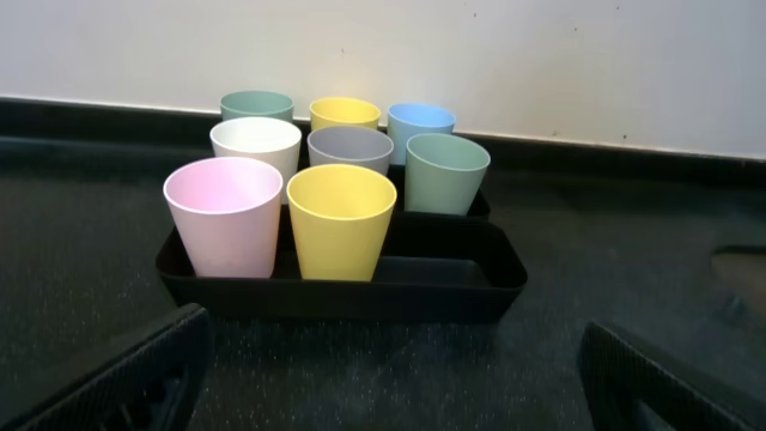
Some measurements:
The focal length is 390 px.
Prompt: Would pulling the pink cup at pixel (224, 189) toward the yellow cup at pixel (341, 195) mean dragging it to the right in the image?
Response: Yes.

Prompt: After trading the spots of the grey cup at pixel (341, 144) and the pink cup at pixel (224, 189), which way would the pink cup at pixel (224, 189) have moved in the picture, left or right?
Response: Right.

